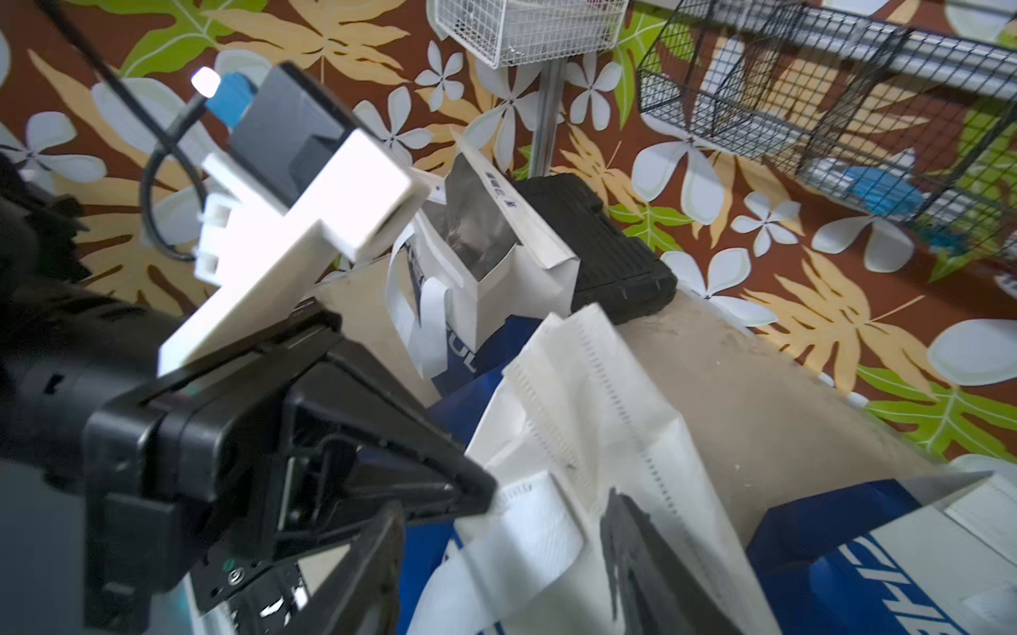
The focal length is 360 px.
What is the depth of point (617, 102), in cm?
68.3
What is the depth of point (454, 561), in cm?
13.5
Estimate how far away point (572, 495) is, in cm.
13.3
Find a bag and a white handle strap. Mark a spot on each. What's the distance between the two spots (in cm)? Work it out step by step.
Bag: pixel (503, 279), depth ≈ 30.6 cm
White handle strap: pixel (421, 334), depth ≈ 34.6 cm
Difference in the image plane ≈ 9.2 cm
Depth difference = 34.6 − 30.6 = 4.0 cm
Straight-line distance = √(difference in the image plane² + depth difference²) = √(9.2² + 4.0²) = 10.0 cm
